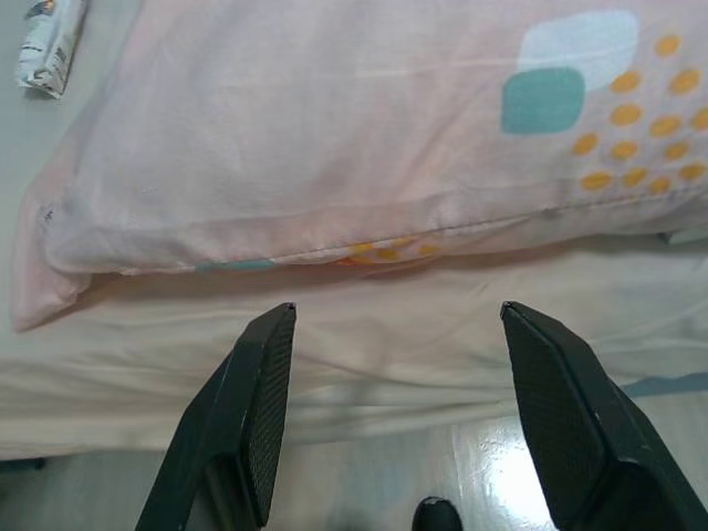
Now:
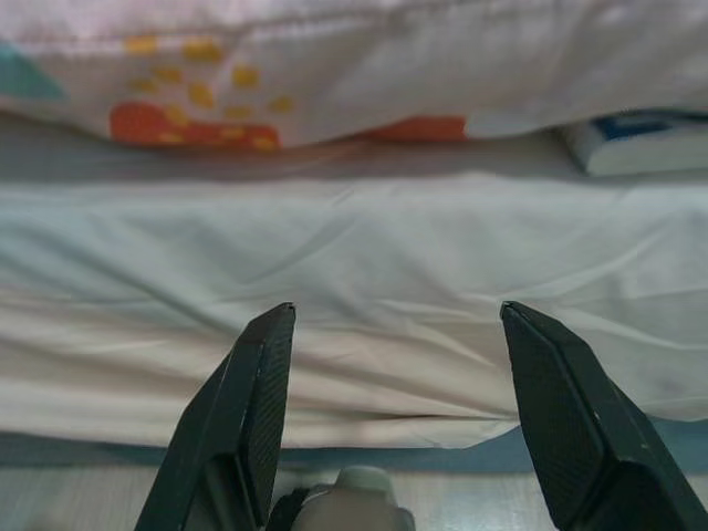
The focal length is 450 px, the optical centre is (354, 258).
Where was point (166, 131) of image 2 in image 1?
[349, 267]
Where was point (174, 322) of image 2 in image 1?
[347, 377]
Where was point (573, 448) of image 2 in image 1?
on the gripper
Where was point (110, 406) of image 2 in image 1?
hidden
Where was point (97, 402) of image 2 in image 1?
hidden
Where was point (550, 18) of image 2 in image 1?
[664, 207]
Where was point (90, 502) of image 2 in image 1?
hidden
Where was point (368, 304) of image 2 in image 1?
[496, 352]
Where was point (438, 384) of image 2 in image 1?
hidden
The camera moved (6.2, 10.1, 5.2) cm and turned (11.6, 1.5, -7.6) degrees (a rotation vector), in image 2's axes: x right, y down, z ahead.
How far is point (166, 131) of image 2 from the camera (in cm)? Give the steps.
Same point in image 1: (349, 267)
Lens distortion: small
With the camera's turn undone = (349, 267) rotated by (-11.6, -1.5, 7.6) degrees = (330, 358)
Shift in y = 358 − 131 = 227 px
Pixels from centre = 358 − 258 = 100 px
Depth = (focal length × move down − pixels from centre × move ahead) / shift = (450 × 10.1 − 100 × 5.2) / 227 = (4545 − 520) / 227 = 4025 / 227 = 17.7 cm
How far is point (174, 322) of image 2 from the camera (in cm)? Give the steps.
Same point in image 1: (347, 377)
Lens distortion: small
With the camera's turn undone = (347, 377) rotated by (-11.6, -1.5, 7.6) degrees = (311, 478)
Shift in y = 478 − 322 = 156 px
Pixels from centre = 478 − 258 = 220 px
Depth = (focal length × move down − pixels from centre × move ahead) / shift = (450 × 10.1 − 220 × 5.2) / 156 = (4545 − 1144) / 156 = 3401 / 156 = 21.8 cm
